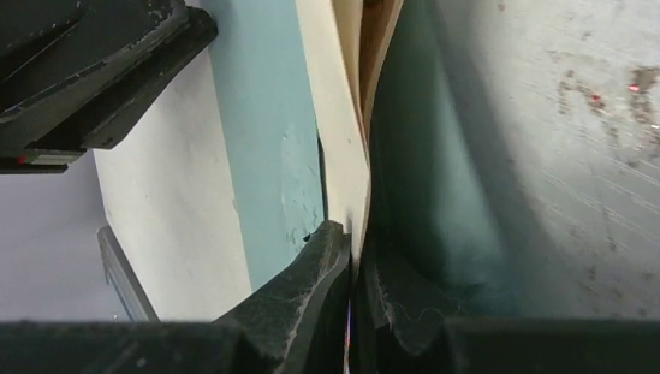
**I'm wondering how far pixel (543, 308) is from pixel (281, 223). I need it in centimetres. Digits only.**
11.8

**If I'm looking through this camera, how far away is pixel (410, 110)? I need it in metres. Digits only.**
0.124

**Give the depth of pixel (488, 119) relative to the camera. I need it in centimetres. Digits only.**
10.5

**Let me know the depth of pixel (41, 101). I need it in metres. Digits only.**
0.182

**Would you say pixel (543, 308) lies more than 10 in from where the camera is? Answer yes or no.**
no

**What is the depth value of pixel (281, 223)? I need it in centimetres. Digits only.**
20.5

